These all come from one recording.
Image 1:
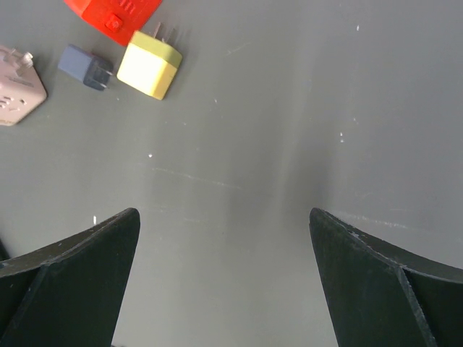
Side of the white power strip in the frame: left.
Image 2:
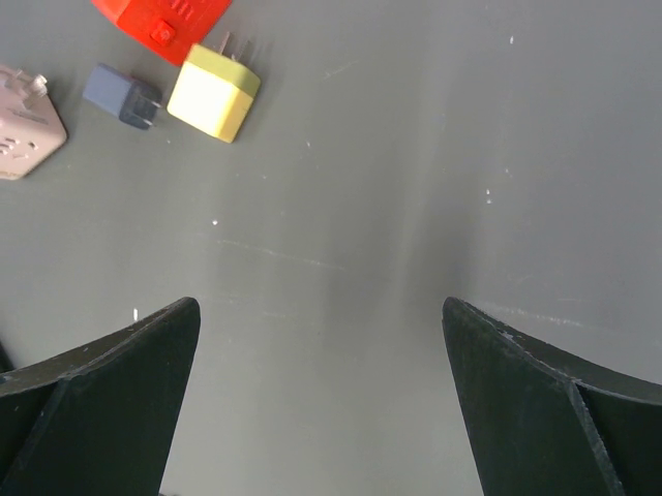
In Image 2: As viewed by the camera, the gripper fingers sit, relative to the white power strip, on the right.
